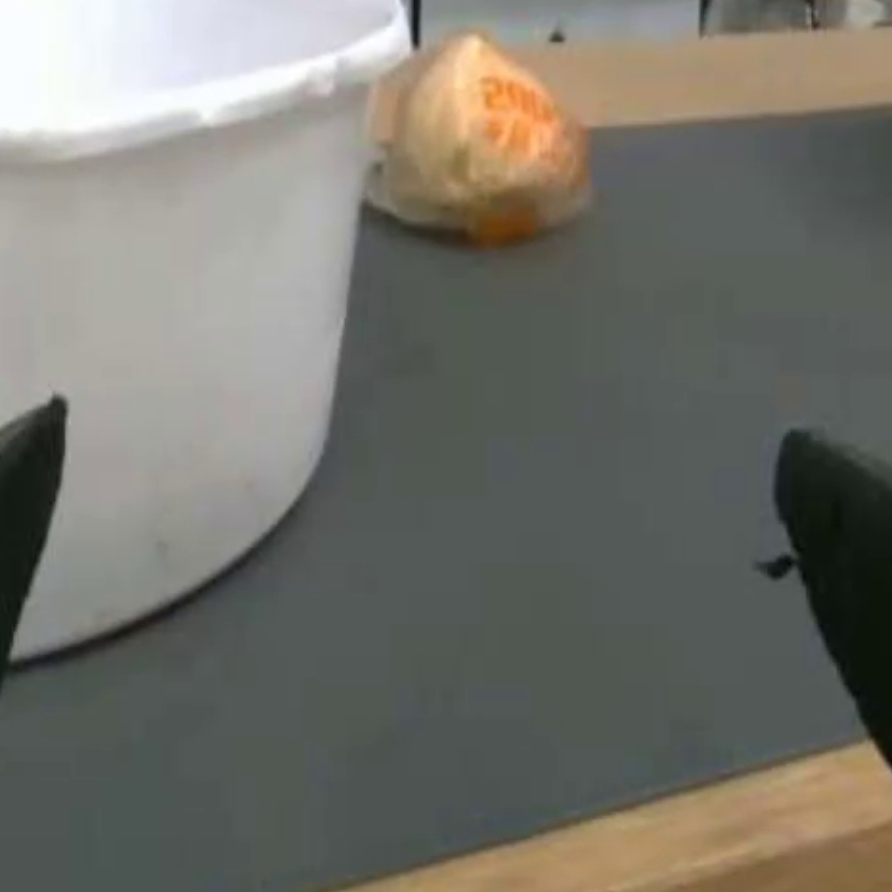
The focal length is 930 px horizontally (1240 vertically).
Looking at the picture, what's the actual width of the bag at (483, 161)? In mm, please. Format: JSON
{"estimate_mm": 84}
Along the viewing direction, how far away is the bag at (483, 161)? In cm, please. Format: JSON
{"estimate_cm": 38.0}
